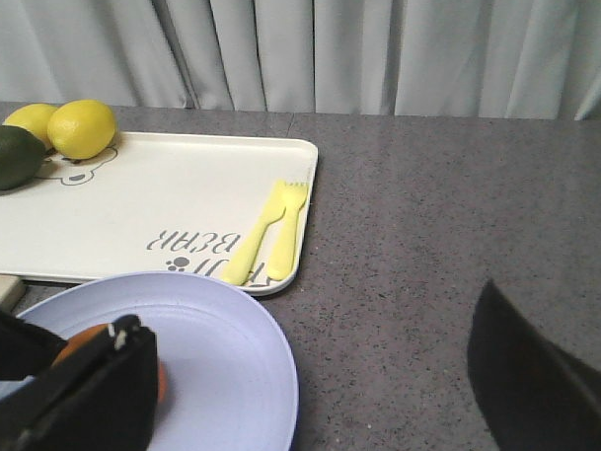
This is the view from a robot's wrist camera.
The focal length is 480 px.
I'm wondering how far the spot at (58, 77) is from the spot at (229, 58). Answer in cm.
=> 26.6 cm
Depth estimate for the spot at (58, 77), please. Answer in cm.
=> 72.0 cm
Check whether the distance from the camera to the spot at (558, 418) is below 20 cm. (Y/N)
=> Y
